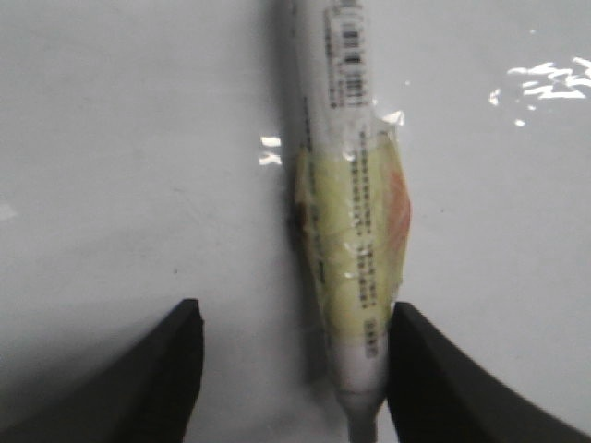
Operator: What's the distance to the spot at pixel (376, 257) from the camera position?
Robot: approximately 9.6 centimetres
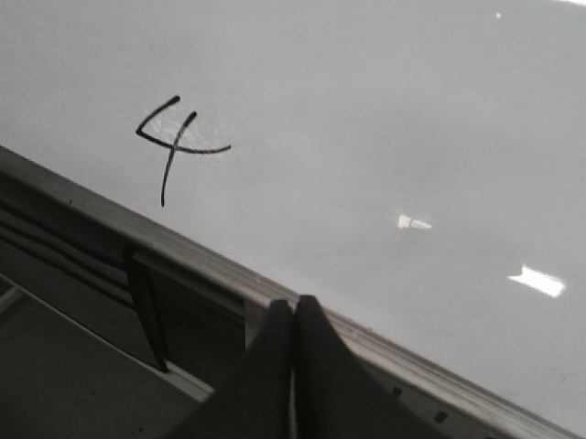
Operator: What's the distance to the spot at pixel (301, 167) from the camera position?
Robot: approximately 29.3 centimetres
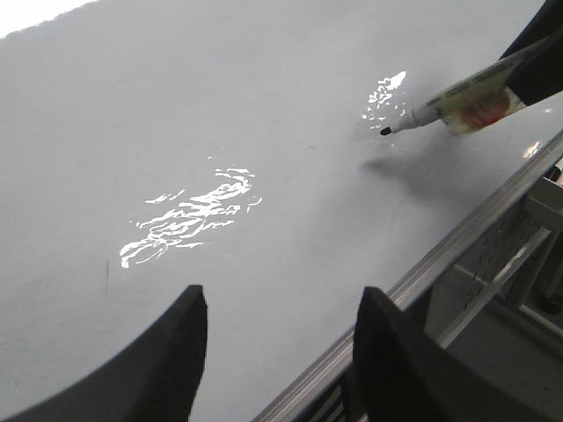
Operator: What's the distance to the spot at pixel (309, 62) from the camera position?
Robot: approximately 28.8 centimetres
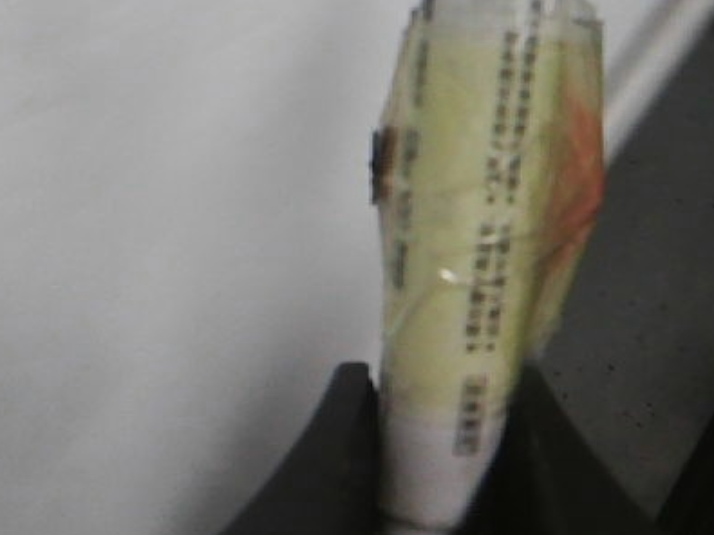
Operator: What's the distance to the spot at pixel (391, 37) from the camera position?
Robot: approximately 19.6 centimetres
